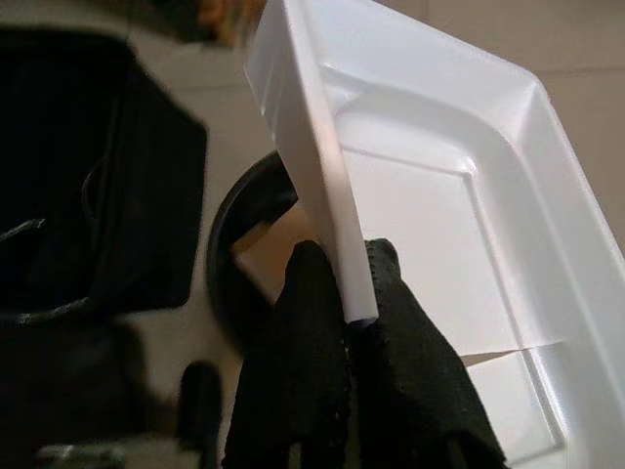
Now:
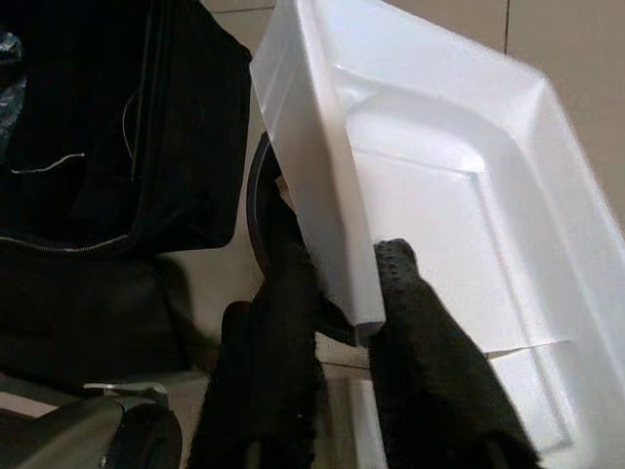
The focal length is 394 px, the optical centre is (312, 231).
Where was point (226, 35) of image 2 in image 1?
[184, 111]
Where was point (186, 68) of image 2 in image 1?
[147, 142]
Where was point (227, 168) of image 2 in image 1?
[184, 231]
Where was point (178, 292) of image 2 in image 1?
[131, 357]
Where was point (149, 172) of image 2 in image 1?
[110, 238]
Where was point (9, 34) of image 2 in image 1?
out of view
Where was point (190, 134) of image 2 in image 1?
[150, 201]
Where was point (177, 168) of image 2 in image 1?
[137, 233]
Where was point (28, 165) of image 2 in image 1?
out of view
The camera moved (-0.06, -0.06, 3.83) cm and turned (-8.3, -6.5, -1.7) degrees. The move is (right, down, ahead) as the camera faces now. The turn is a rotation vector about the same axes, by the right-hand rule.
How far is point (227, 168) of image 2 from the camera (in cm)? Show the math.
Same point in image 1: (184, 231)
Lens distortion: small
Corrected for the turn = (184, 231) rotated by (8.3, 6.5, 1.7) degrees = (232, 171)
Disparity in x = 232 − 227 = 5 px, too small to triangulate
Estimated depth ≈ 53.9 cm
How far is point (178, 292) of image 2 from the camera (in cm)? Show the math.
Same point in image 1: (131, 357)
Lens distortion: small
Corrected for the turn = (131, 357) rotated by (8.3, 6.5, 1.7) degrees = (185, 288)
Disparity in x = 185 − 178 = 7 px, too small to triangulate
Estimated depth ≈ 63.4 cm
